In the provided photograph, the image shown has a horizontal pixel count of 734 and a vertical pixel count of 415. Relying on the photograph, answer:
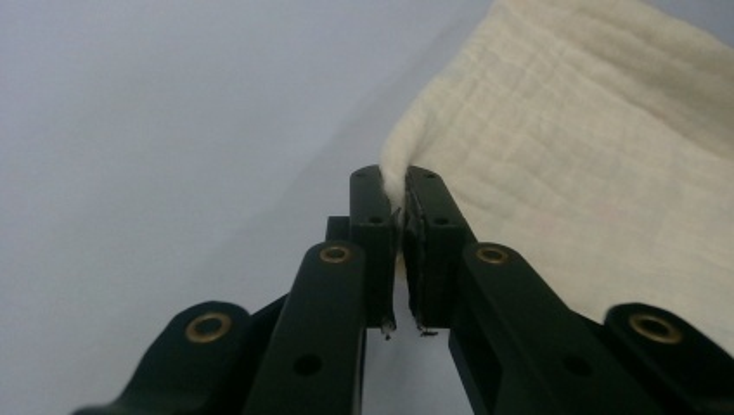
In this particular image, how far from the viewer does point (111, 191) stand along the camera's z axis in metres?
0.123

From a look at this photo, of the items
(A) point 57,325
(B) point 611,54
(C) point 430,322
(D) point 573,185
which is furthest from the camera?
(B) point 611,54

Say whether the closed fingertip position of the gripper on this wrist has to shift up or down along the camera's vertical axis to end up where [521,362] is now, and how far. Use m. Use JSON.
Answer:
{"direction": "down", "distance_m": 0.019}

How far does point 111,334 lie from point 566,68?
203 millimetres

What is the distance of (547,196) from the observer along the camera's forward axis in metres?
0.134

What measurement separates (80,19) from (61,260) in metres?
0.094

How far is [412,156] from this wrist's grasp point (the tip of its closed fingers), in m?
0.029

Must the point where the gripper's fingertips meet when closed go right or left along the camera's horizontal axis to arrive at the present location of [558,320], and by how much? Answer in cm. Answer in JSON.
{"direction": "right", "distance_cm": 2.0}

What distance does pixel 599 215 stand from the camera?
136mm

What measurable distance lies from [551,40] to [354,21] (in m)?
0.092

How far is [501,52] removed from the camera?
165 mm

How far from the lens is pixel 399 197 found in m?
0.106

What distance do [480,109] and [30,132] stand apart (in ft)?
0.524

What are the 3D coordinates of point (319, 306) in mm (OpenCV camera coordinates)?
(-8, 16, 62)

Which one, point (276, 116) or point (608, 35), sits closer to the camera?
point (276, 116)

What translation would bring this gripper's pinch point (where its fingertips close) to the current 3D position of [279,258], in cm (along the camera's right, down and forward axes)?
(-3.9, 1.5, 1.2)

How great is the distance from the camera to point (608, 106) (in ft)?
0.542

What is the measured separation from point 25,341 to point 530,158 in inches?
6.70

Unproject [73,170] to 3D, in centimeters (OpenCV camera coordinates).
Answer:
(-9.7, -1.2, 12.3)

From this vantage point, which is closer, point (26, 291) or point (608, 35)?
point (26, 291)

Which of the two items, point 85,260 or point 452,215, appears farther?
point 85,260

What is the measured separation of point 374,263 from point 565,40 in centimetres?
15.8

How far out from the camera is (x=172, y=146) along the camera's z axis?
0.431ft

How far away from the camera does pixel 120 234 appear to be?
119 millimetres

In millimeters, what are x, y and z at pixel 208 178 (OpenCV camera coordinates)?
(-55, -10, 129)

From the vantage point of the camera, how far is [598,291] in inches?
4.91

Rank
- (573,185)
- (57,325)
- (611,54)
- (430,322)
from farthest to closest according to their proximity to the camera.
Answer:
(611,54)
(573,185)
(57,325)
(430,322)
